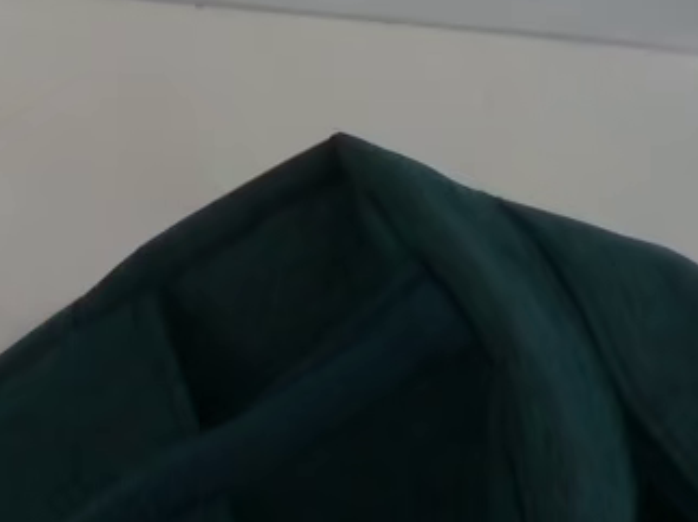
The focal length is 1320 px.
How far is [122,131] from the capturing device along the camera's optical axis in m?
0.47

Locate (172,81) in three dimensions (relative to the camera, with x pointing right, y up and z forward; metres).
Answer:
(-0.069, 0.070, 0.509)

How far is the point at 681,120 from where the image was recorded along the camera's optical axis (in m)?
0.83

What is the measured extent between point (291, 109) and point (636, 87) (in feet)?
1.08

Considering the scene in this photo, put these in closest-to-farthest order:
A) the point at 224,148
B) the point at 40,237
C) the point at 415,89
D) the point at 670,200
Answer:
the point at 40,237 < the point at 224,148 < the point at 415,89 < the point at 670,200

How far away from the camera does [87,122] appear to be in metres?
0.46

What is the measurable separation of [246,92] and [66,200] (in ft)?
0.43

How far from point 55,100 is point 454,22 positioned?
0.29 meters

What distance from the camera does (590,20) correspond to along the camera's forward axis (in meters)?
0.78

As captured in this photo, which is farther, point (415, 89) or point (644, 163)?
point (644, 163)

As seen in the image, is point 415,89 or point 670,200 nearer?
point 415,89

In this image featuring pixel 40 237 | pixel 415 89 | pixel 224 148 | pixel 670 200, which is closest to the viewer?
pixel 40 237

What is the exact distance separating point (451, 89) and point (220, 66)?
160 mm

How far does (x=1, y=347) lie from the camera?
1.225ft

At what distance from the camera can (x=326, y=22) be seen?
24.30 inches

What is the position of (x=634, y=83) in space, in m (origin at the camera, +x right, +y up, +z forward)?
(0.171, 0.108, 0.814)

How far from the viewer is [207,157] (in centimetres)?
49.3

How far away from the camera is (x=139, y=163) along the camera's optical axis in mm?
465

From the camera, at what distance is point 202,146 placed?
1.627ft

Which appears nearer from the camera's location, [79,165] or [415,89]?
[79,165]

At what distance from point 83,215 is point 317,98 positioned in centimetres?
17.0

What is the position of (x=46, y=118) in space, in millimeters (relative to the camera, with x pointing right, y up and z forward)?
(-104, 49, 446)

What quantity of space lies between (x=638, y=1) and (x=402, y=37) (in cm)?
19.6
